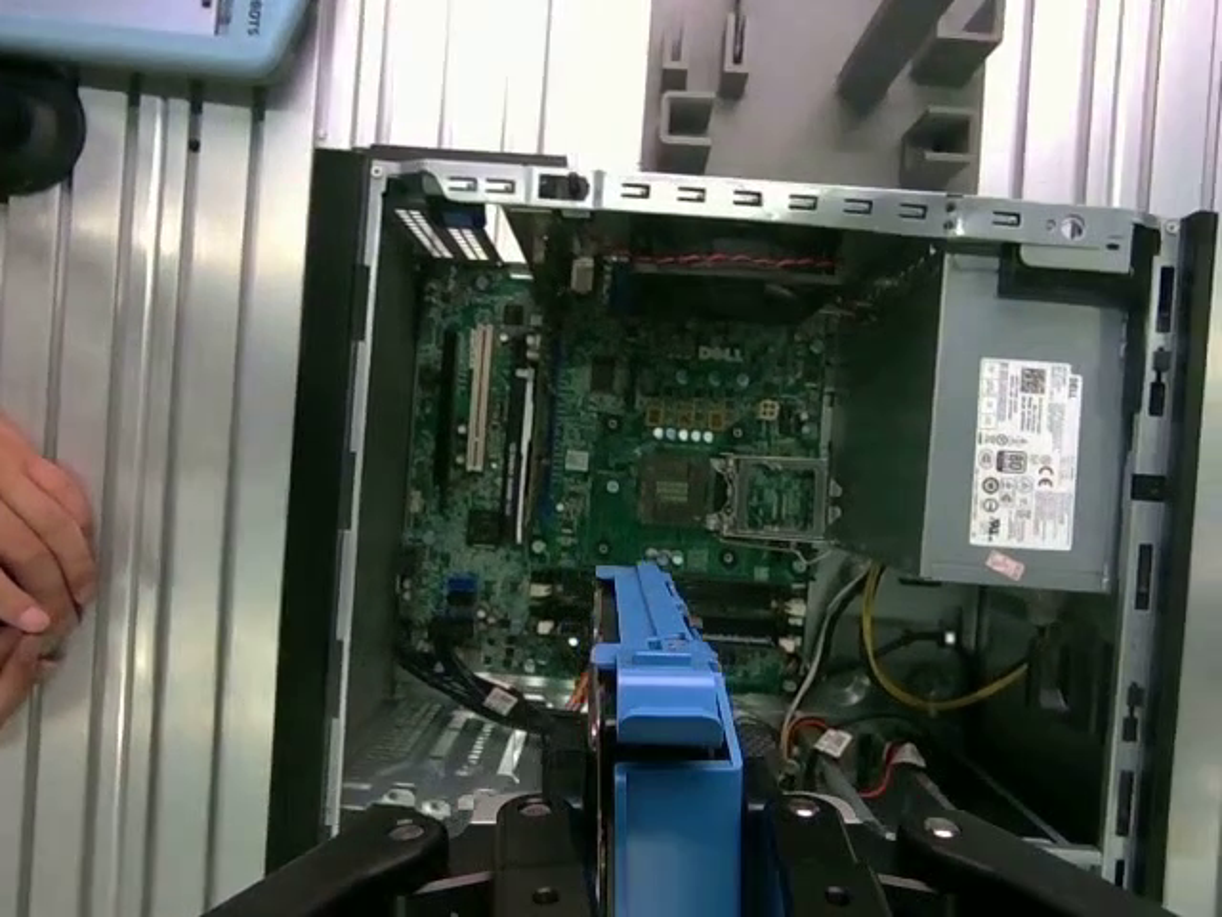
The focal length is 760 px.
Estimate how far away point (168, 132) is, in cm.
47.6
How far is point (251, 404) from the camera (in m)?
0.476
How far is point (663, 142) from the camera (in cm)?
42.9
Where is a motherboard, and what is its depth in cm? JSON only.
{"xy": [600, 425], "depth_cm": 45.5}
